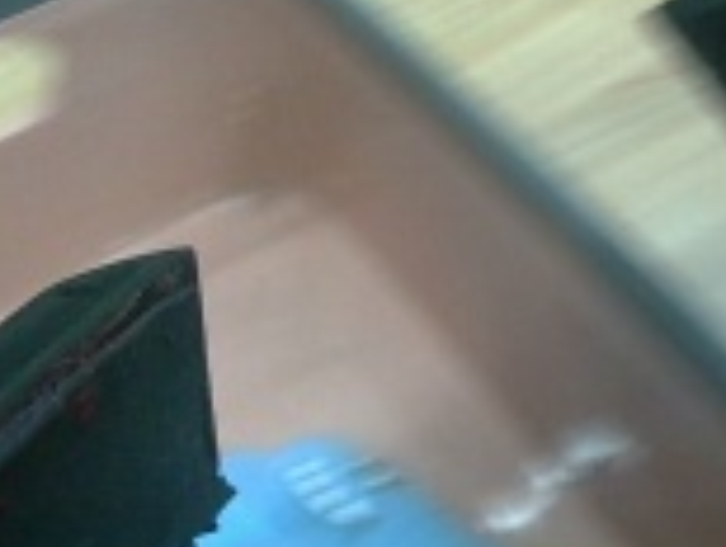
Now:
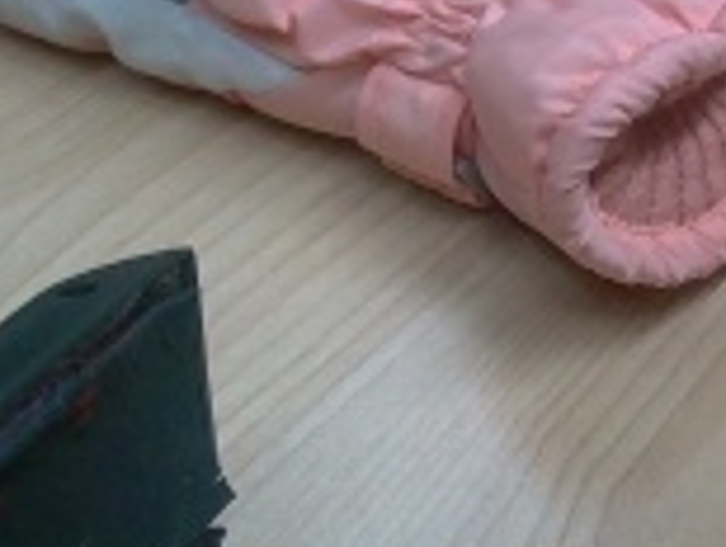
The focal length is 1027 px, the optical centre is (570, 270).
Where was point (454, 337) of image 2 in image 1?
out of view
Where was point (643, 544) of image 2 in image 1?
out of view
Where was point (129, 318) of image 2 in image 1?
on the gripper
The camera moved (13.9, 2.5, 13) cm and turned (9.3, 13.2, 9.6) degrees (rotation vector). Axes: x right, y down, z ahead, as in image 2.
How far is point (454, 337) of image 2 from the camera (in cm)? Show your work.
Same point in image 1: out of view, so can't triangulate
Depth ≈ 16.6 cm
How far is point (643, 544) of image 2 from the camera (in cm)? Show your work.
Same point in image 1: out of view, so can't triangulate
Depth ≈ 14.0 cm
